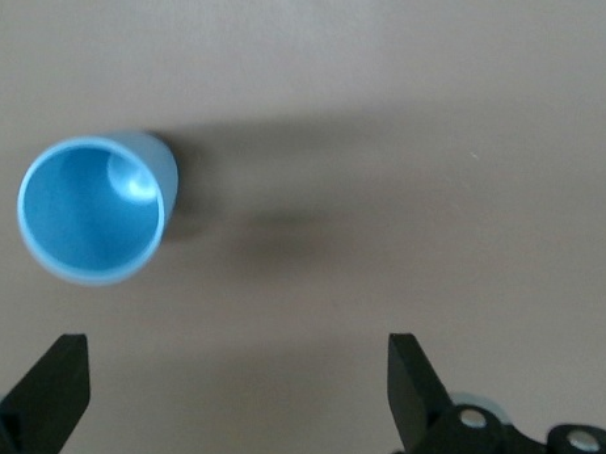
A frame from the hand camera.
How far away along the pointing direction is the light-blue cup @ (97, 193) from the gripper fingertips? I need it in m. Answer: About 0.197 metres, forward only.
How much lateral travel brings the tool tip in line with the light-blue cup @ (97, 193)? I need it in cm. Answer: Estimate: 11.3 centimetres left.
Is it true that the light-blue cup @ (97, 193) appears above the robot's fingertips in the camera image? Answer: Yes.
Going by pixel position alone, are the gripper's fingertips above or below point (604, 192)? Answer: The gripper's fingertips appear below point (604, 192) in the frame.
